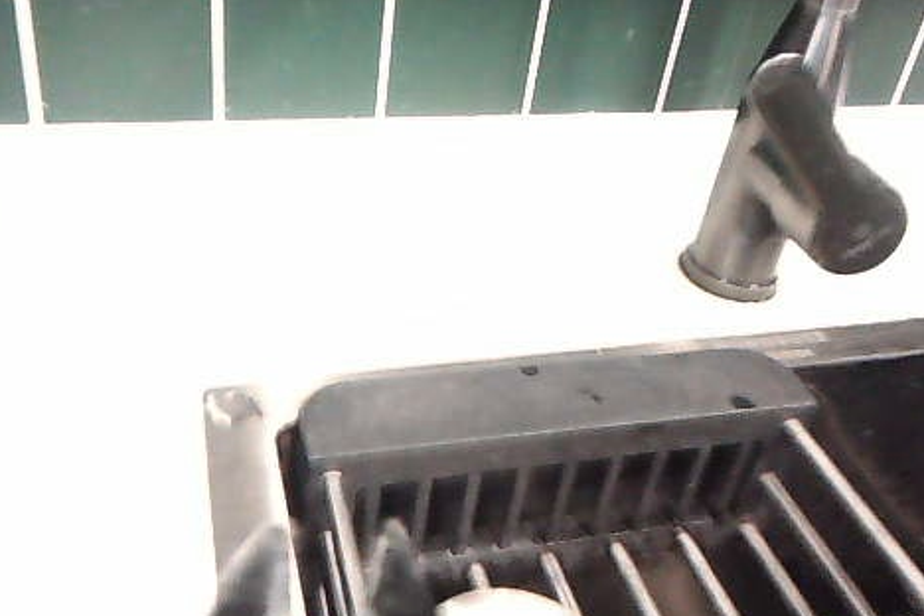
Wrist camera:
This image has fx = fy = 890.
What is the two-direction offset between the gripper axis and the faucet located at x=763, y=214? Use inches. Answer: 6.3 in right, 4.8 in down.
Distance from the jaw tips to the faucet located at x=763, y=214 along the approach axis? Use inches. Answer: Around 11.4 in.
